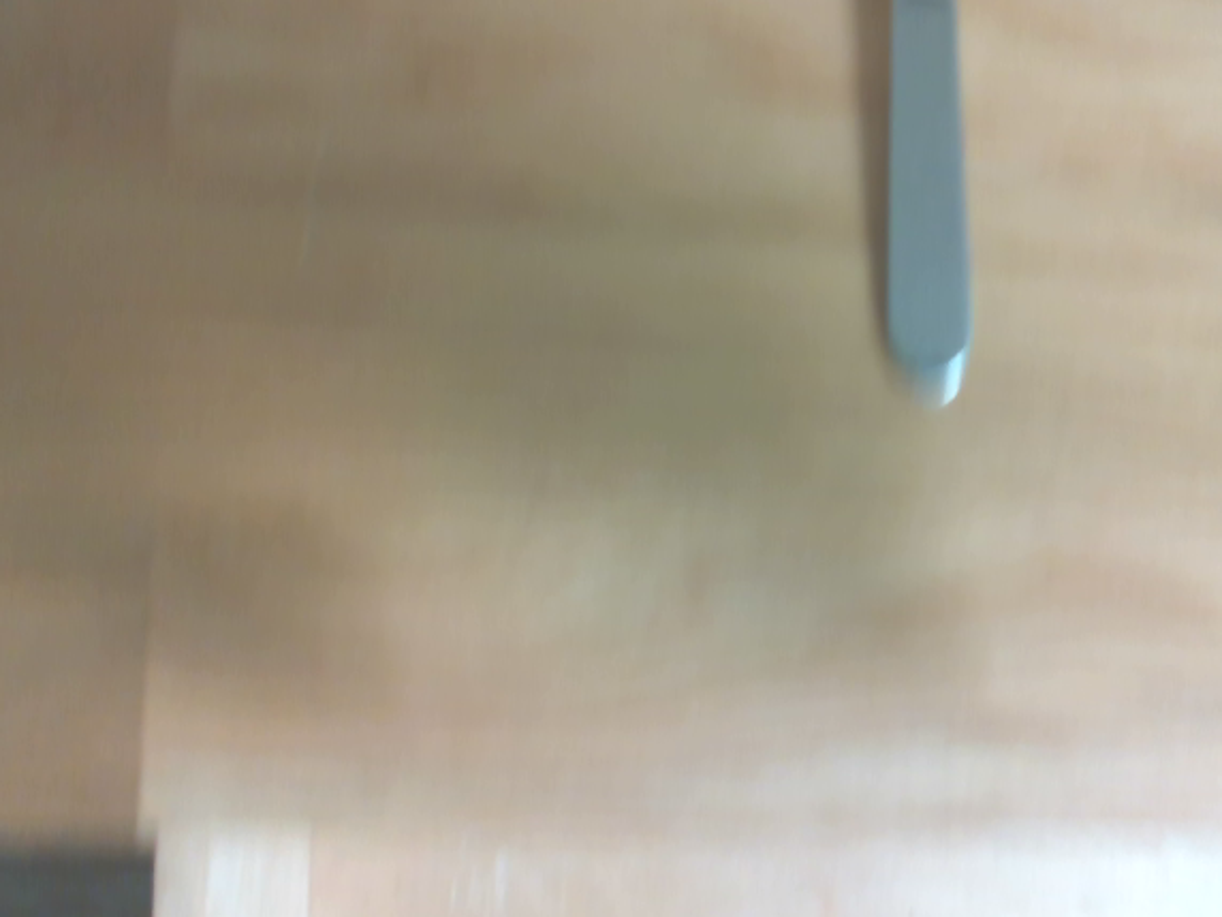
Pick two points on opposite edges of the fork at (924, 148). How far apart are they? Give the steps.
Real span ≈ 1.1 cm
Opposite edges: (889, 148), (962, 148)
Apparent span = 962 − 889 = 73 px
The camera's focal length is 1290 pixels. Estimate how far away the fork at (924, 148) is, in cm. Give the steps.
Depth = focal length × real span / apparent span = 1290 × 1.1 / 73 = 19.4 cm
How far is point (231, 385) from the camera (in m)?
0.202
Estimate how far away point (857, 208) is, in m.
0.205
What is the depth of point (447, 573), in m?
0.201
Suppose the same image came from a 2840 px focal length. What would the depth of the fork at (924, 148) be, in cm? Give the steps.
Depth = focal length × real span / apparent span = 2840 × 1.1 / 73 = 42.8 cm
